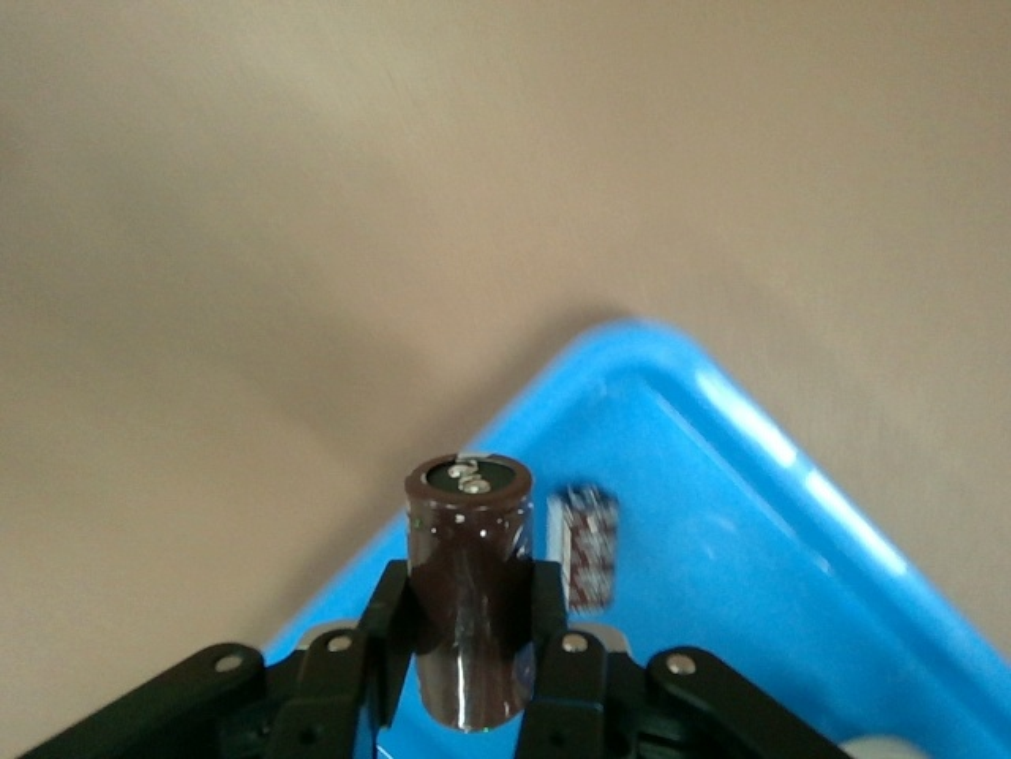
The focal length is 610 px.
What size is the dark brown cylindrical electrolytic capacitor at <468, 502> along its longest edge? Answer: 63 millimetres
What would you say the width of the dark brown cylindrical electrolytic capacitor at <468, 502> is? Answer: 26 millimetres
camera to the dark brown cylindrical electrolytic capacitor at <468, 502> distance pls Answer: 130 millimetres
